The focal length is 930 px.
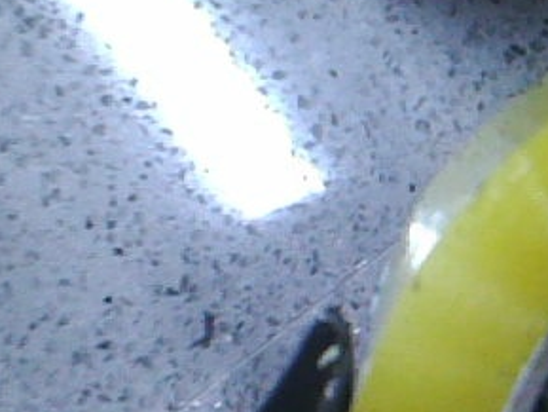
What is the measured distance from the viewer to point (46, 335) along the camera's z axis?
20.4cm

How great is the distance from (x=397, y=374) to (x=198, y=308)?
11.0 cm

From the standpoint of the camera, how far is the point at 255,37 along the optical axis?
0.620 ft

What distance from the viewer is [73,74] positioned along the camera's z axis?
0.645 ft

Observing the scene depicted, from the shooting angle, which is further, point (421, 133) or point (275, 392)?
point (421, 133)

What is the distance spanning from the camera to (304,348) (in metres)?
0.11

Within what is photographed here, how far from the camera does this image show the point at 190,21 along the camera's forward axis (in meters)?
0.19

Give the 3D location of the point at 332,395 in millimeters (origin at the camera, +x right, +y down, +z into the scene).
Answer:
(6, 19, 97)

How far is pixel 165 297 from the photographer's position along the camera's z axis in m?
0.20

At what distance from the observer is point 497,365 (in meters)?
0.09

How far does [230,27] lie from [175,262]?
5.0 centimetres

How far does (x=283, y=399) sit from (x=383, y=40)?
0.344ft

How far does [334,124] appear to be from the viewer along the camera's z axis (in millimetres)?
188

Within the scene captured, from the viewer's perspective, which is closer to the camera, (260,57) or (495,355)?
(495,355)

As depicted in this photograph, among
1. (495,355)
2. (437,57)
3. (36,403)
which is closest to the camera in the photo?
(495,355)

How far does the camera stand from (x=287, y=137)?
19.0cm

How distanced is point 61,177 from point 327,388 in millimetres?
114

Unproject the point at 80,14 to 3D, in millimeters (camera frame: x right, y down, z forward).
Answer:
(-39, -39, 195)

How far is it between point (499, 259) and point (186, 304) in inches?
4.61

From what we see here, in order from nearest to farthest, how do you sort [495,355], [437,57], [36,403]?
[495,355], [437,57], [36,403]

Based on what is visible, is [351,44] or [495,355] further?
[351,44]

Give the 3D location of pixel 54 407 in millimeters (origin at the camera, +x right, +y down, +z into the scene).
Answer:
(-45, 41, 206)

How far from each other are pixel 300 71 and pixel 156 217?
0.139 ft
